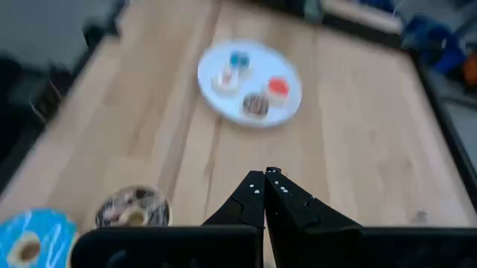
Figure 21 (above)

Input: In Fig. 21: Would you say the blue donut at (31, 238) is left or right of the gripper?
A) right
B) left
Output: B) left
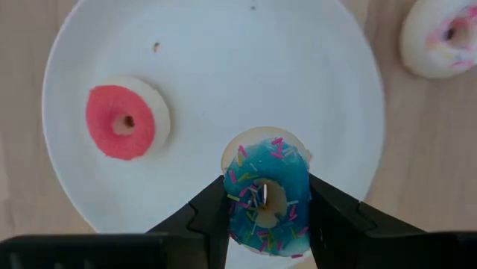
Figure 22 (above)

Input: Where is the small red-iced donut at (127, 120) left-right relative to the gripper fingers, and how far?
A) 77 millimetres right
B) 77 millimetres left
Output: B) 77 millimetres left
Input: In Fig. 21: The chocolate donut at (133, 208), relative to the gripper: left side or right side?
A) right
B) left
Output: B) left
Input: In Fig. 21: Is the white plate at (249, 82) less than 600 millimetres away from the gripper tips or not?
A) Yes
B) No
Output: A) Yes
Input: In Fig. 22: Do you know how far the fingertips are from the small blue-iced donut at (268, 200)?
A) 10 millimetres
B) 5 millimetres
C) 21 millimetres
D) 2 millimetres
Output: C) 21 millimetres
